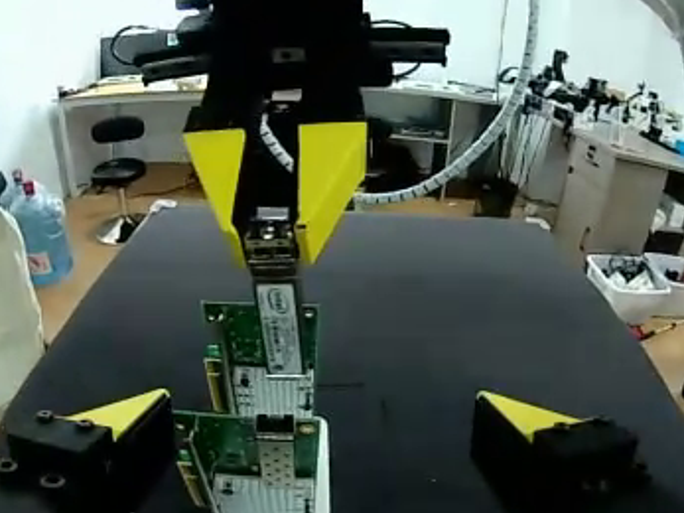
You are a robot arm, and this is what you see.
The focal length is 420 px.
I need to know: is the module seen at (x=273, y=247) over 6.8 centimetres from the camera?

yes

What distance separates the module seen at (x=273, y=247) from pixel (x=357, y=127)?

6.0 centimetres

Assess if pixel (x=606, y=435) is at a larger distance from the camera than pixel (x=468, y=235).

no

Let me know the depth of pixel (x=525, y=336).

43.7 centimetres

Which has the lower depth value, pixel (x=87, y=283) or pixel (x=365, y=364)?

pixel (x=365, y=364)

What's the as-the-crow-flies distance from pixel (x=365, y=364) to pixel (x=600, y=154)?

181.4 centimetres

